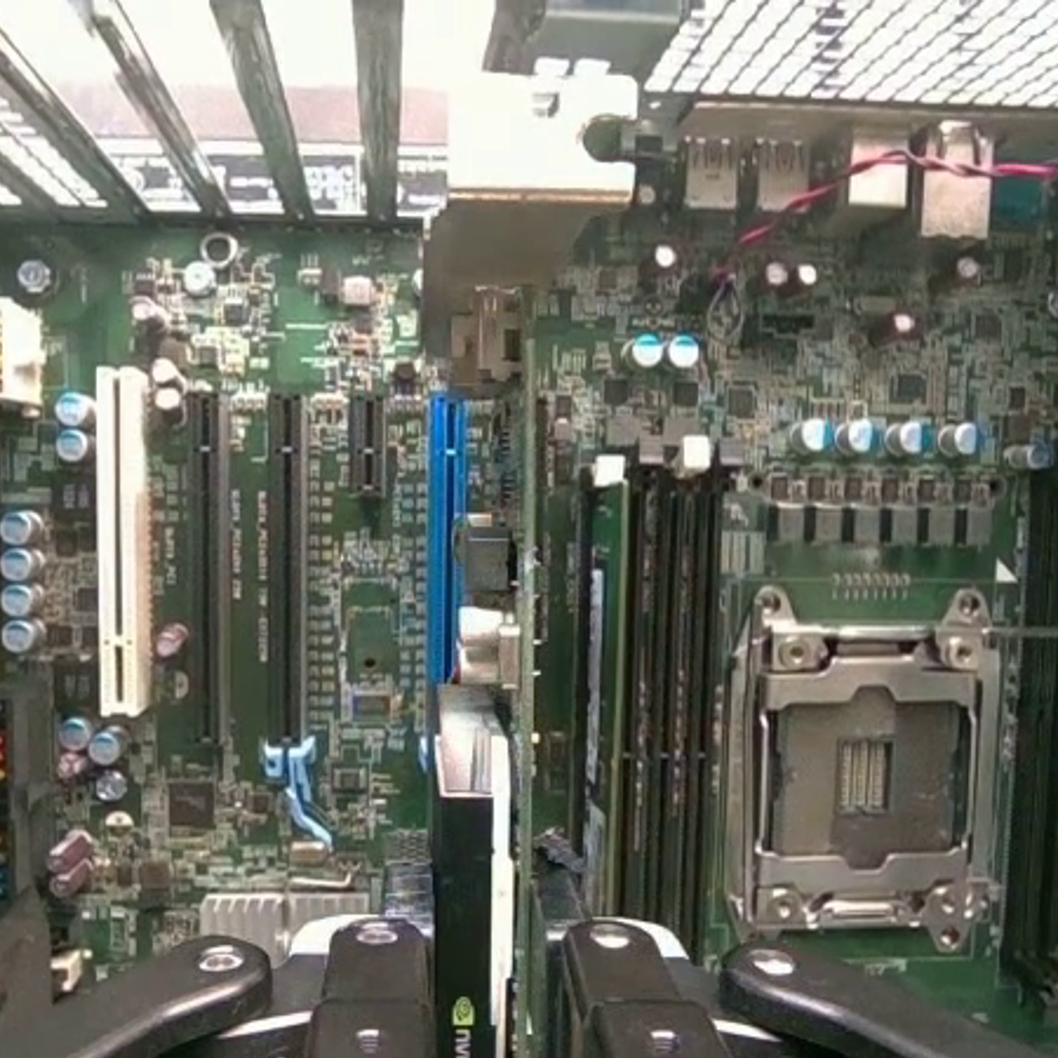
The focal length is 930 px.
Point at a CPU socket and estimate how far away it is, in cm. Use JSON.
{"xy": [861, 727], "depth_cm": 25.0}
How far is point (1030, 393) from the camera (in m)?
0.248
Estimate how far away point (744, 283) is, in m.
0.239
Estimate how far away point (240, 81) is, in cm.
15.6
